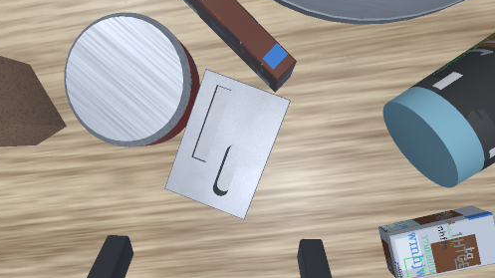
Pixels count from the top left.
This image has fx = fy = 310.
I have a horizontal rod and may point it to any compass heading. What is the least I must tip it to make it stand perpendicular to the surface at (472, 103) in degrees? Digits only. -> 69
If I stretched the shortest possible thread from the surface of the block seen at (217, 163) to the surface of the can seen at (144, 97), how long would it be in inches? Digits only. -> 0.3
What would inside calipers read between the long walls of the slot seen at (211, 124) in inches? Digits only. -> 0.4
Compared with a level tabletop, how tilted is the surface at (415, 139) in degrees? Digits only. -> 90
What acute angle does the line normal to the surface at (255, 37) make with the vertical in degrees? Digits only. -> 0
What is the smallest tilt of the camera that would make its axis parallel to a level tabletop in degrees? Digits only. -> 86
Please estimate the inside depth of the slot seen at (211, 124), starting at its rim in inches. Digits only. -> 0.2
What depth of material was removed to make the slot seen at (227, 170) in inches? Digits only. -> 0.6
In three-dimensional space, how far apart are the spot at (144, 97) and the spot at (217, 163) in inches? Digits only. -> 2.5
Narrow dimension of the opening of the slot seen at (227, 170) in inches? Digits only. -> 0.4
